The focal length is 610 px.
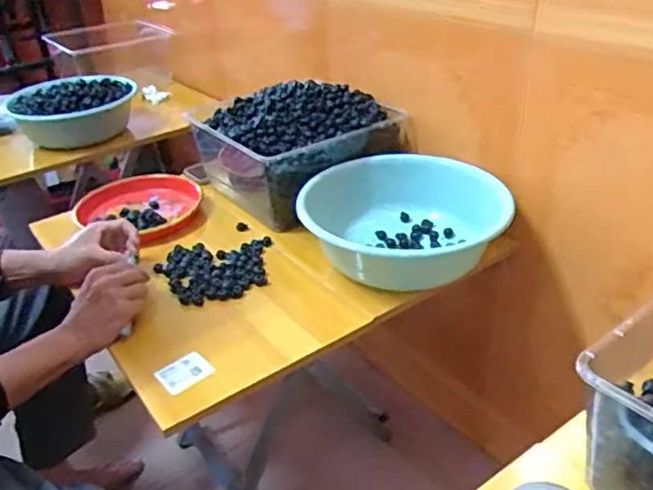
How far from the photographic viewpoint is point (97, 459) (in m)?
1.175

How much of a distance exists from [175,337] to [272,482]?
0.447 metres

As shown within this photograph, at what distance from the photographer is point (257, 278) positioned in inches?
35.28

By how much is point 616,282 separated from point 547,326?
0.309 metres

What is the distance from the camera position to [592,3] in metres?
0.734

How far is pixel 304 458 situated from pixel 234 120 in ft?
2.135

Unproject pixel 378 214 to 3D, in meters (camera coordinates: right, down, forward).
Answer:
(0.085, -0.051, 1.005)

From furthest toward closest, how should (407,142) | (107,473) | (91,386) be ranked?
(91,386), (107,473), (407,142)

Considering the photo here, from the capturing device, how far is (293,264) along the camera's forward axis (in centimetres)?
96.0

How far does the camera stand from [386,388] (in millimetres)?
1176

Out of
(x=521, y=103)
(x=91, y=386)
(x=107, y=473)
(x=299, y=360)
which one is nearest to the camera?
(x=299, y=360)

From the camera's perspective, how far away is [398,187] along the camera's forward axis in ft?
3.281

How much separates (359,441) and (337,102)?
0.642m

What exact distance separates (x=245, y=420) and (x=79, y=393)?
15.89 inches

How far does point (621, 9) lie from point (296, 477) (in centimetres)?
92.1

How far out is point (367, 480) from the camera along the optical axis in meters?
1.183

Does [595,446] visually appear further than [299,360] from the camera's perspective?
No

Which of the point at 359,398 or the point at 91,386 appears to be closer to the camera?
the point at 359,398

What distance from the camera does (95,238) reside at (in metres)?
0.902

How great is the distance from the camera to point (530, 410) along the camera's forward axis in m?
1.145

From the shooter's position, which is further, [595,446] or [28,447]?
[28,447]

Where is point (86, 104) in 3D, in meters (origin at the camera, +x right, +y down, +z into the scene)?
(-0.589, -0.345, 1.478)

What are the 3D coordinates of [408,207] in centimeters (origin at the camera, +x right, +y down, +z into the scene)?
(13.5, -6.2, 100.8)
